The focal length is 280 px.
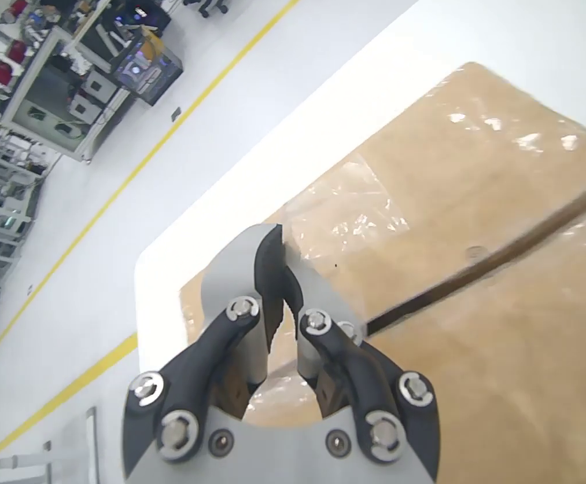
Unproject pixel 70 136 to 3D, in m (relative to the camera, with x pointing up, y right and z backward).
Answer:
(1.149, -2.422, -2.835)

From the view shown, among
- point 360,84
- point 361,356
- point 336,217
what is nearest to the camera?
point 361,356

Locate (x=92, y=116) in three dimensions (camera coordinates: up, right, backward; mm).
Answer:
(1325, -2100, -2752)

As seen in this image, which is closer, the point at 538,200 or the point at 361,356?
the point at 361,356

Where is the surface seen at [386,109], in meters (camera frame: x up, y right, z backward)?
(0.195, 0.138, -0.412)

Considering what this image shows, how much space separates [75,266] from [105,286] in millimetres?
733

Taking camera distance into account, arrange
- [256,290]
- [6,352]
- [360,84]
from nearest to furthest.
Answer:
1. [256,290]
2. [360,84]
3. [6,352]

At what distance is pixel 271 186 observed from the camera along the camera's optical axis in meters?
0.486

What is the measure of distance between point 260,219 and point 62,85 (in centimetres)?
368.0

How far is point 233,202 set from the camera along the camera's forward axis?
0.526 meters

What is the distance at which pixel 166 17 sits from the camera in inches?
125.83

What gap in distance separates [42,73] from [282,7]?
2.611 m

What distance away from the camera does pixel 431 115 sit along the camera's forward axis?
0.192 meters

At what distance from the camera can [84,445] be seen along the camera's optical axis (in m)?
1.484

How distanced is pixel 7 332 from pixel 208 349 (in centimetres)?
450.1

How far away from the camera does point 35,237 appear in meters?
3.371

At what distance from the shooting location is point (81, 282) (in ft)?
7.146

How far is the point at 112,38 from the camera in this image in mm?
2312

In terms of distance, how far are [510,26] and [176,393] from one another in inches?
21.04

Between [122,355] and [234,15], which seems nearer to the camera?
[122,355]

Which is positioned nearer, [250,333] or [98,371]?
[250,333]

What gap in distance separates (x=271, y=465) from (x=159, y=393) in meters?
0.035

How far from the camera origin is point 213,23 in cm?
247.2
